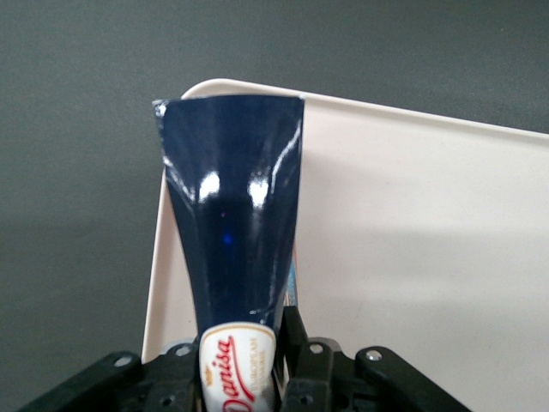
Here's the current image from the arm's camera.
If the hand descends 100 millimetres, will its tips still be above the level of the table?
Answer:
No.
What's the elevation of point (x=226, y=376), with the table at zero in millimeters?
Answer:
141 millimetres.
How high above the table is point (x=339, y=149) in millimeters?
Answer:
0 millimetres.
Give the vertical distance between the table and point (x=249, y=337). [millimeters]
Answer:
140 millimetres.
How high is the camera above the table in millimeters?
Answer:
230 millimetres.
